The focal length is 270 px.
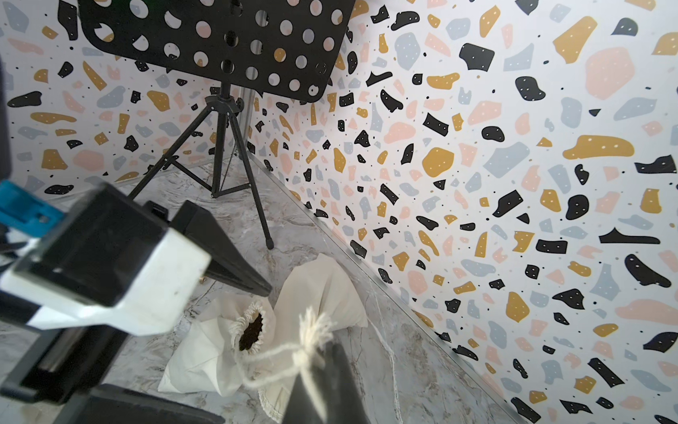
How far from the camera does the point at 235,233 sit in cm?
66.1

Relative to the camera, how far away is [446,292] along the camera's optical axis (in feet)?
2.138

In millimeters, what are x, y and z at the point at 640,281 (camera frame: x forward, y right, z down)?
(447, 467, 100)

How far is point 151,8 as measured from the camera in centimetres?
37.4

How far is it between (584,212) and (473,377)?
0.408 meters

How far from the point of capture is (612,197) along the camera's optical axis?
435 mm

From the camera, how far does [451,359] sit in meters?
0.656

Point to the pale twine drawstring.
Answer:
[271, 353]

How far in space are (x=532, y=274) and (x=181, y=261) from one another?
61.5 centimetres

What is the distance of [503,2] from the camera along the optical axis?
1.421 feet

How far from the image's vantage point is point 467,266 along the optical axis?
1.980 ft

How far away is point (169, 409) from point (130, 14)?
479mm

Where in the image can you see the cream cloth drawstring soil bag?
(208, 340)

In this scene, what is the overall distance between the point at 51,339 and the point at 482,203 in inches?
23.61

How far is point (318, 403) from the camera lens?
0.068 metres

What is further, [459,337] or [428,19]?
[459,337]

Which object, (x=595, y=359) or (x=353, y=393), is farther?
(x=595, y=359)

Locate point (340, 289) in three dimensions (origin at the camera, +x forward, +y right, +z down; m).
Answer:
(0.555, 0.001, 0.146)

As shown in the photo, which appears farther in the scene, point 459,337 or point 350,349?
point 459,337
